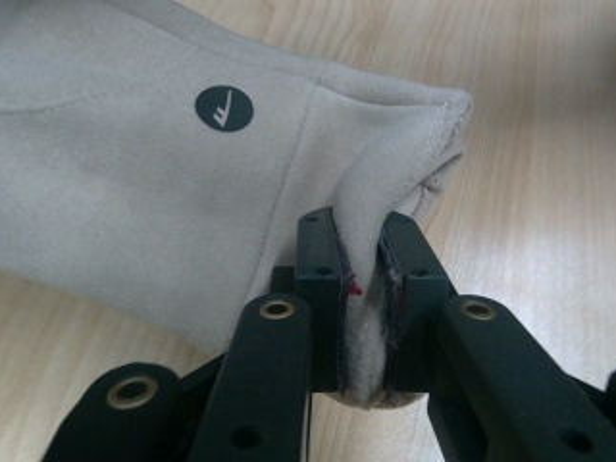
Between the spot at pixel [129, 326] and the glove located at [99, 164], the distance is 7 cm.
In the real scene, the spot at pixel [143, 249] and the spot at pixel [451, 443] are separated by 13 cm, point to point.
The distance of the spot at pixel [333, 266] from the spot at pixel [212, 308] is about 8 cm.
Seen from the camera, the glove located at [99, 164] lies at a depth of 16 cm.
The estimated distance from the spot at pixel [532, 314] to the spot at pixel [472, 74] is 14 cm.
